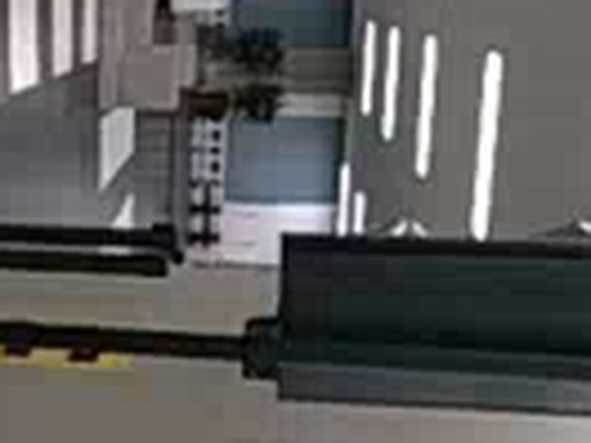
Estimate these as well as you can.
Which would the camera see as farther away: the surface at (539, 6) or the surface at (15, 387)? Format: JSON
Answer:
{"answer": "surface at (539, 6)"}
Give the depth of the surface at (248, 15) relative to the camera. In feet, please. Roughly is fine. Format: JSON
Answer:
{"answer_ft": 37}
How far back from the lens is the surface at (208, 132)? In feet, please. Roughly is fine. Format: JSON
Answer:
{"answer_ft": 37}
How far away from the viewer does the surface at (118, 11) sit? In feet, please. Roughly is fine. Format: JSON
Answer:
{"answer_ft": 23}
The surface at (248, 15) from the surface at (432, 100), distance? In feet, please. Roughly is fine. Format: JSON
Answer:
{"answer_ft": 12}
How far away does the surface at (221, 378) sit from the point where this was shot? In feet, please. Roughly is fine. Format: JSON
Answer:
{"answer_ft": 9}
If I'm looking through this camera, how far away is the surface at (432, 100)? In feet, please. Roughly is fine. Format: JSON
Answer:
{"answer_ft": 27}
